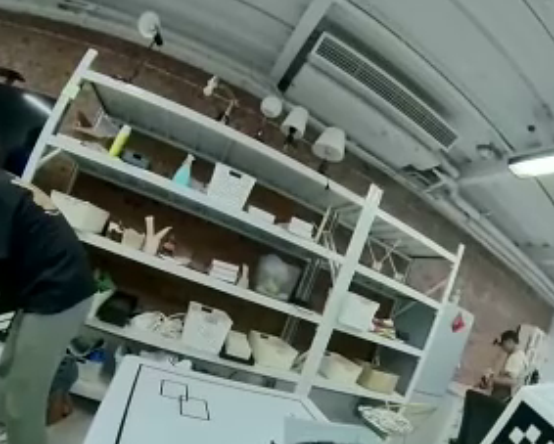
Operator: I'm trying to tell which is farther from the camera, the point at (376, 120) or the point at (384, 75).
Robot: the point at (376, 120)
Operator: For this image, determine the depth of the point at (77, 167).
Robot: approx. 2.1 m
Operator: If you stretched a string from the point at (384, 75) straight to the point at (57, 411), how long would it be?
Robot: approx. 2.8 m
